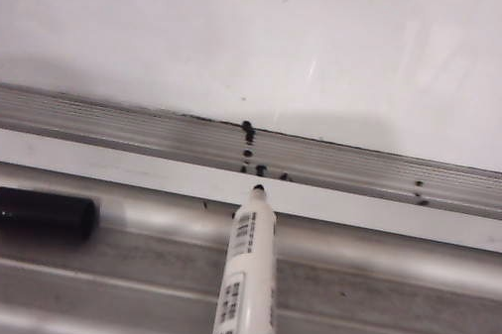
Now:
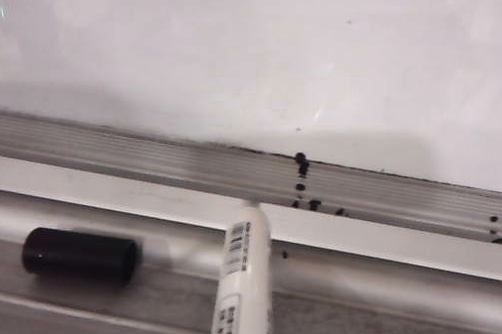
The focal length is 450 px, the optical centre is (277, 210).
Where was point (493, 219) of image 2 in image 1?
[418, 184]
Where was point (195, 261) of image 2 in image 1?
[149, 221]
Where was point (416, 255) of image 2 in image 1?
[352, 216]
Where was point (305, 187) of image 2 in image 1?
[251, 154]
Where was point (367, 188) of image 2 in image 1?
[308, 155]
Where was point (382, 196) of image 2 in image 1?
[321, 162]
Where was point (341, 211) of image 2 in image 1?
[285, 176]
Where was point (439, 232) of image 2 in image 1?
[372, 195]
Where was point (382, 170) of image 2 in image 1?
[320, 138]
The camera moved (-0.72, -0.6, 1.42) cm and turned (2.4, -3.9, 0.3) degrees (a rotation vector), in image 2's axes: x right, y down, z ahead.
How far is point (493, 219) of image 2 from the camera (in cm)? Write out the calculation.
Same point in image 1: (418, 184)
Lens distortion: small
Corrected for the turn = (418, 184) rotated by (-2.4, 3.9, -0.3) degrees = (452, 202)
Parallax in x = 452 - 493 = -41 px
Pixels from centre = 452 - 277 = 175 px
Depth = (focal length * move right - pixels from centre * move ahead) / parallax = (450 * (-0.72) - 175 * 1.42) / (-41) = (-324 - 248.5) / (-41) = -572.5 / (-41) = 14.0 cm
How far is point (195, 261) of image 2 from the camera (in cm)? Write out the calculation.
Same point in image 1: (149, 221)
Lens distortion: small
Corrected for the turn = (149, 221) rotated by (-2.4, 3.9, -0.3) degrees = (181, 240)
Parallax in y = 240 - 261 = -21 px
Pixels from centre = 240 - 210 = 30 px
Depth = (focal length * move down - pixels from centre * move ahead) / parallax = (450 * (-0.6) - 30 * 1.42) / (-21) = (-270 - 42.6) / (-21) = -312.6 / (-21) = 14.9 cm
